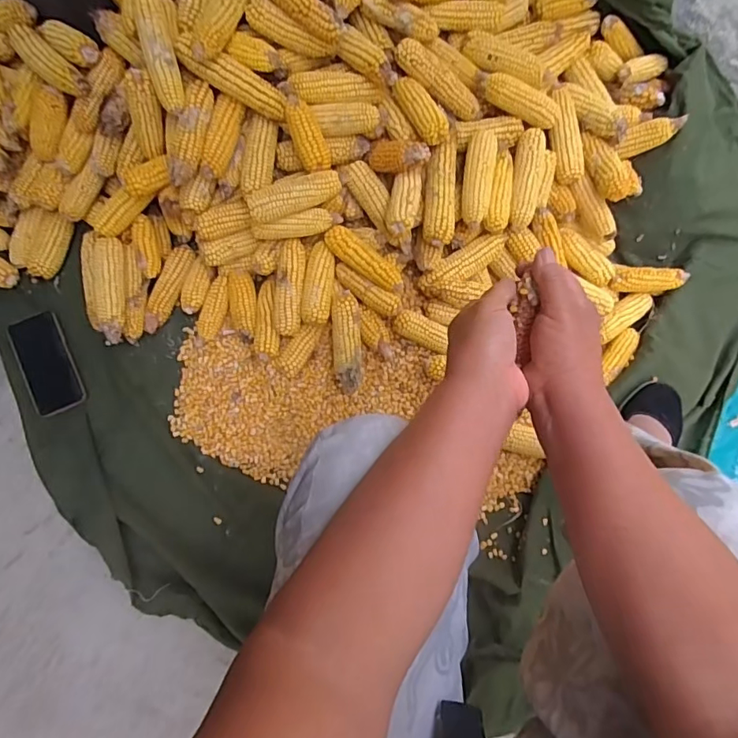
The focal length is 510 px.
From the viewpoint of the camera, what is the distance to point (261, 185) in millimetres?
774

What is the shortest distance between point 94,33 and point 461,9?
55.3 centimetres

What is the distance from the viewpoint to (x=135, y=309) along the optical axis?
2.721 feet

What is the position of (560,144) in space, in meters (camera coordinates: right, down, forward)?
(0.311, -0.364, 0.825)

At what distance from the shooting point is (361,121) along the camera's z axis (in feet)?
2.436

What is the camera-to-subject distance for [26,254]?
0.846m

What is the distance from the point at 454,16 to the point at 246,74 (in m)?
0.329

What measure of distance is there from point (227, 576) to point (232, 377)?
0.306 metres

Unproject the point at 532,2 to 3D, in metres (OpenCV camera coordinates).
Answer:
(0.270, -0.605, 0.840)

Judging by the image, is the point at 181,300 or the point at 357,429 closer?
the point at 357,429

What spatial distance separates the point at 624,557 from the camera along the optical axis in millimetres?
307

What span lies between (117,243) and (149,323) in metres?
0.137

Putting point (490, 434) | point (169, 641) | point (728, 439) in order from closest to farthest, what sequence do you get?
point (490, 434)
point (169, 641)
point (728, 439)

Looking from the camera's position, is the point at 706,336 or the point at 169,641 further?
the point at 706,336

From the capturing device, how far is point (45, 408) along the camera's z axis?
0.804m

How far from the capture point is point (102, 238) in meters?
0.817

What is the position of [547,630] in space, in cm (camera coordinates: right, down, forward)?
(16.1, 23.6, 45.8)

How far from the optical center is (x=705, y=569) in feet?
0.955

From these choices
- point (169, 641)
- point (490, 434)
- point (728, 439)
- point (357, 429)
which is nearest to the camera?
point (490, 434)

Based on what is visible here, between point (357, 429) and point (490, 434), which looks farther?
point (357, 429)

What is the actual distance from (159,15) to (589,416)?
2.491 ft

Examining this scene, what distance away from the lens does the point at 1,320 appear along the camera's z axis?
82.4 cm

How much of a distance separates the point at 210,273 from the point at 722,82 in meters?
1.124
